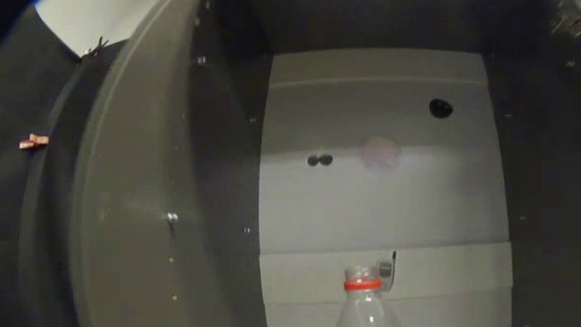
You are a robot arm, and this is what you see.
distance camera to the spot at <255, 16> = 41 centimeters.
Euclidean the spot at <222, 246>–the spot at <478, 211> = 34 centimeters.
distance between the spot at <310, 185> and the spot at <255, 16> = 30 centimeters.
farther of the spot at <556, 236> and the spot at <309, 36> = The spot at <309, 36>.
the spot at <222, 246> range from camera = 32 centimeters.
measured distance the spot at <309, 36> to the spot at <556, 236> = 47 centimeters.
